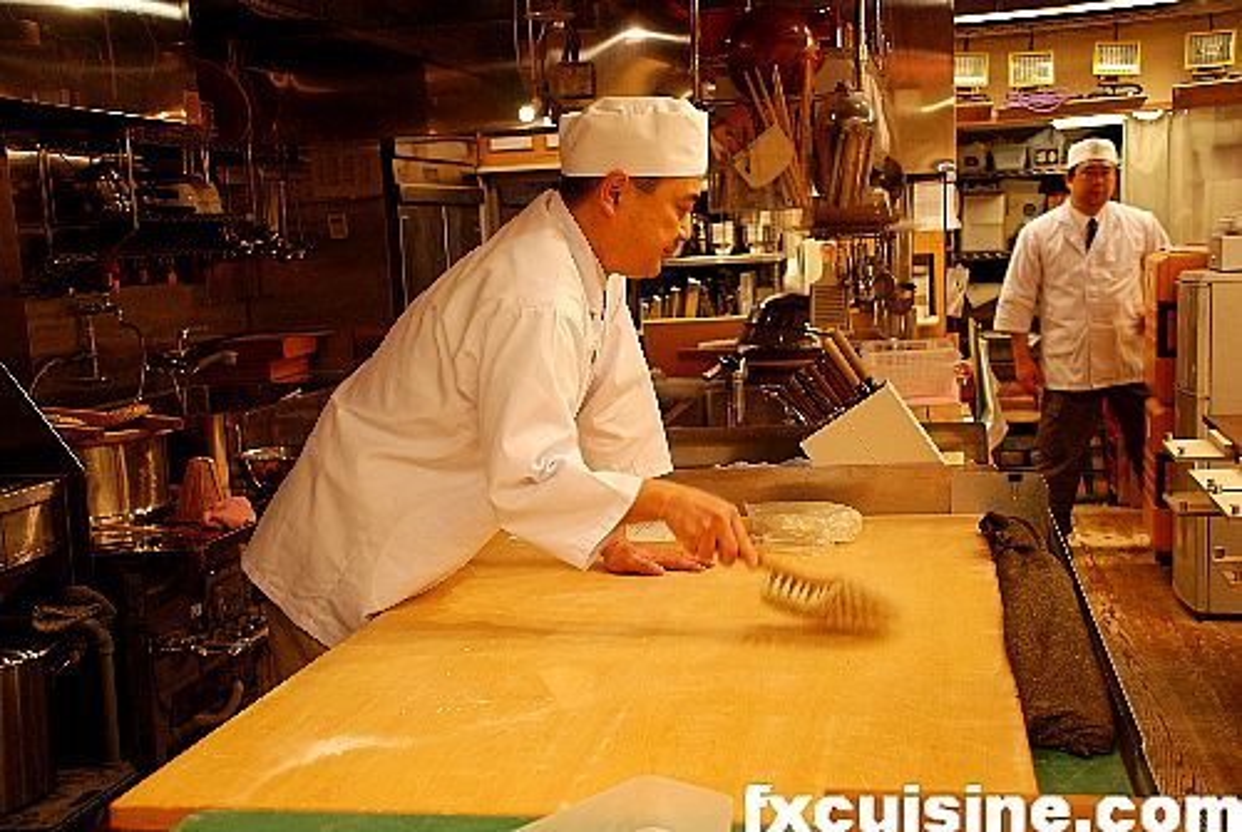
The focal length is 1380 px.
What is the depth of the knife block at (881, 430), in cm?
283.2
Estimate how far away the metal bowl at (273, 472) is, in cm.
410.5
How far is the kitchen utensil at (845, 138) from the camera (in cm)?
303.5
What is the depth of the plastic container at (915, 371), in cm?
412.1
